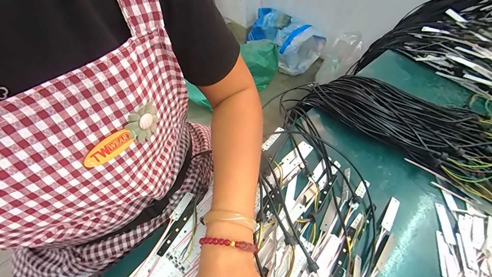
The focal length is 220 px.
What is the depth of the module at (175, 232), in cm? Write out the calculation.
Opposite edges: (194, 202), (157, 254)
Real size: about 8.4 cm
Size in pixels = sqrt((194 - 157)^2 + (254 - 202)^2) = 64 px
Depth = focal length * real size / size in pixels = 220 * 8.4 / 64 = 28.9 cm
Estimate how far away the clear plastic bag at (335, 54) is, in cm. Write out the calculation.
Opposite edges: (360, 32), (314, 81)
Real size: about 39.8 cm
Size in pixels = sqrt((360 - 314)^2 + (81 - 32)^2) = 67 px
Depth = focal length * real size / size in pixels = 220 * 39.8 / 67 = 130.7 cm
